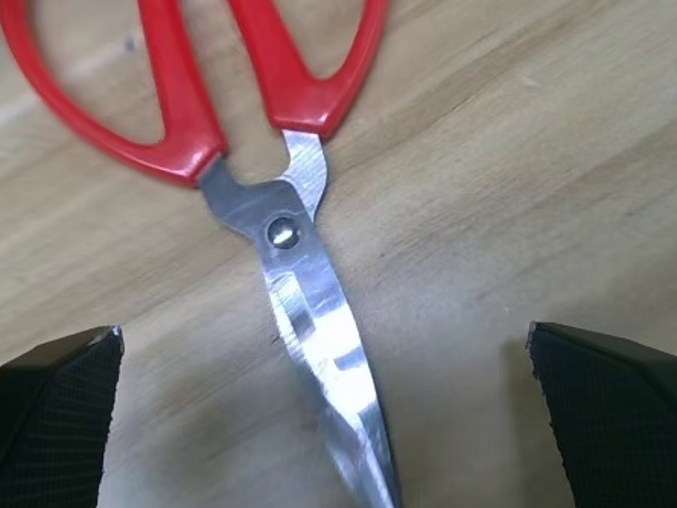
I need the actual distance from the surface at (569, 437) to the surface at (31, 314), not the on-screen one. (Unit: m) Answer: 0.107 m
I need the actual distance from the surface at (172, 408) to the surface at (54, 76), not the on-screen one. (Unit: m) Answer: 0.082 m
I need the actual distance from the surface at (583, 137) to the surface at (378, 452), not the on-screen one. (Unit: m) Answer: 0.074 m
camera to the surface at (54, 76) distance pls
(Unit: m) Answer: 0.137 m
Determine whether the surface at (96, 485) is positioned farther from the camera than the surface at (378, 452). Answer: no
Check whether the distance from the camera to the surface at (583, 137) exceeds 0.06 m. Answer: yes
